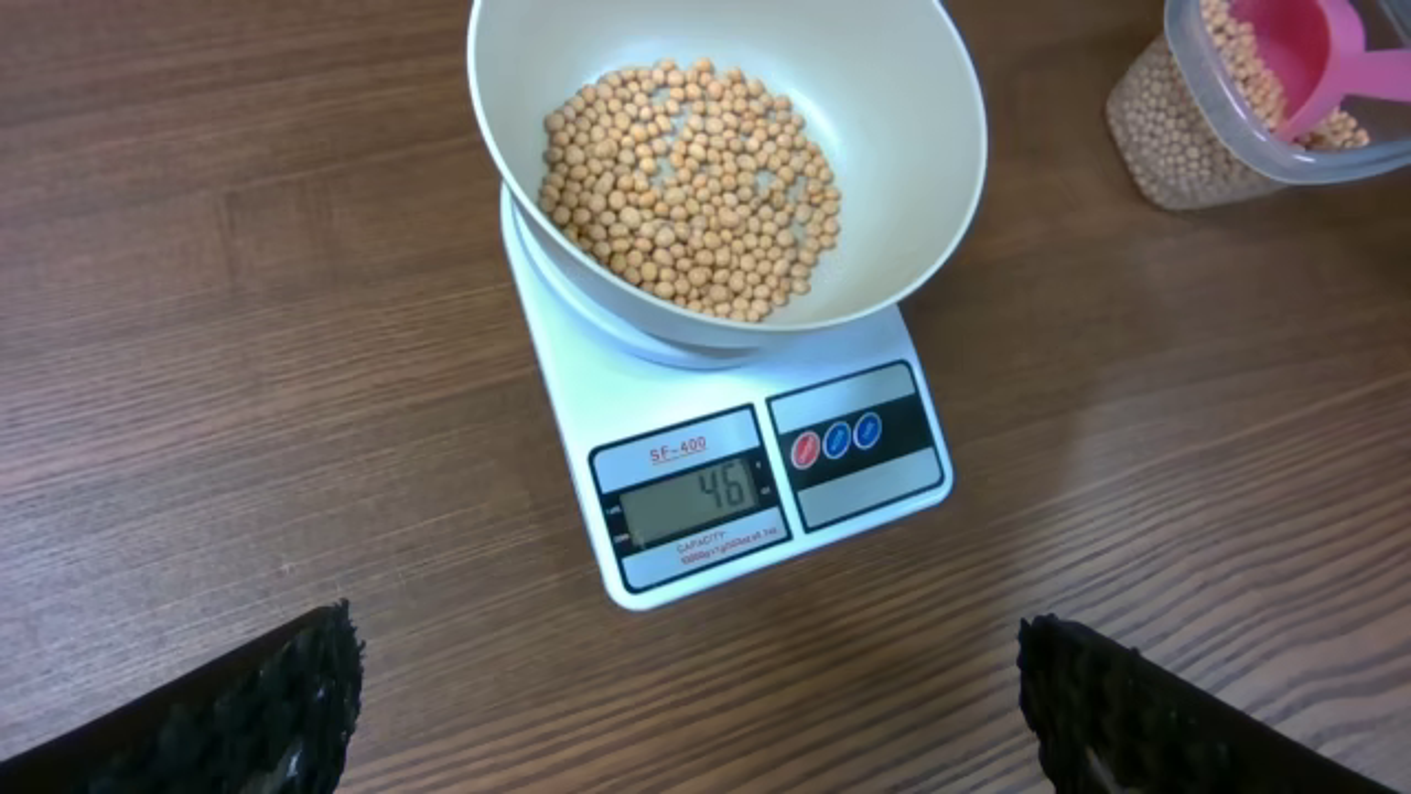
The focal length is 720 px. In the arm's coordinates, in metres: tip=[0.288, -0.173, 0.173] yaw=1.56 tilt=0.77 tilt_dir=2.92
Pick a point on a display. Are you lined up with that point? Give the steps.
Display: at (708, 495)
Where the gripper would land if lowered vertically: (605, 626)
Error right in the picture ≈ 0.035 m
Error up in the picture ≈ 0.048 m
Picture right, in the arm's axes = (cos(yaw), sin(yaw)) = (cos(1.56), sin(1.56)) = (0.011, 1.000)
Picture up, in the arm's axes = (-sin(yaw), cos(yaw)) = (-1.000, 0.011)
Move = error right * picture right + error up * picture up = 0.035 * (0.011, 1.000) + 0.048 * (-1.000, 0.011) = (-0.048, 0.036) m
New position = tip + move = (0.288, -0.173) + (-0.048, 0.036) = (0.240, -0.137) m
Distance to move = sqrt((-0.048)^2 + 0.036^2) = 0.060 m
Lined up (within 0.02 m)? 0.060 >= 0.02, so no
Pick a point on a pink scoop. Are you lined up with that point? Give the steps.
Pink scoop: at (1310, 34)
Where the gripper would land if lowered vertically: (605, 626)
Error right in the picture ≈ 0.301 m
Error up in the picture ≈ 0.260 m
Picture right, in the arm's axes = (cos(yaw), sin(yaw)) = (cos(1.56), sin(1.56)) = (0.011, 1.000)
Picture up, in the arm's axes = (-sin(yaw), cos(yaw)) = (-1.000, 0.011)
Move = error right * picture right + error up * picture up = 0.301 * (0.011, 1.000) + 0.260 * (-1.000, 0.011) = (-0.257, 0.304) m
New position = tip + move = (0.288, -0.173) + (-0.257, 0.304) = (0.031, 0.131) m
Distance to move = sqrt((-0.257)^2 + 0.304^2) = 0.398 m
Lined up (within 0.02 m)? 0.398 >= 0.02, so no
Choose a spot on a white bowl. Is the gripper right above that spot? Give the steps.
White bowl: at (869, 67)
Where the gripper would land if lowered vertically: (605, 626)
Error right in the picture ≈ 0.087 m
Error up in the picture ≈ 0.207 m
Picture right, in the arm's axes = (cos(yaw), sin(yaw)) = (cos(1.56), sin(1.56)) = (0.011, 1.000)
Picture up, in the arm's axes = (-sin(yaw), cos(yaw)) = (-1.000, 0.011)
Move = error right * picture right + error up * picture up = 0.087 * (0.011, 1.000) + 0.207 * (-1.000, 0.011) = (-0.206, 0.089) m
New position = tip + move = (0.288, -0.173) + (-0.206, 0.089) = (0.082, -0.084) m
Distance to move = sqrt((-0.206)^2 + 0.089^2) = 0.224 m
Lined up (within 0.02 m)? 0.224 >= 0.02, so no
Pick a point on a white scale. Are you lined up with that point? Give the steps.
White scale: at (746, 459)
Where the gripper would land if lowered vertically: (605, 626)
Error right in the picture ≈ 0.050 m
Error up in the picture ≈ 0.063 m
Picture right, in the arm's axes = (cos(yaw), sin(yaw)) = (cos(1.56), sin(1.56)) = (0.011, 1.000)
Picture up, in the arm's axes = (-sin(yaw), cos(yaw)) = (-1.000, 0.011)
Move = error right * picture right + error up * picture up = 0.050 * (0.011, 1.000) + 0.063 * (-1.000, 0.011) = (-0.062, 0.051) m
New position = tip + move = (0.288, -0.173) + (-0.062, 0.051) = (0.226, -0.122) m
Distance to move = sqrt((-0.062)^2 + 0.051^2) = 0.080 m
Lined up (within 0.02 m)? 0.080 >= 0.02, so no
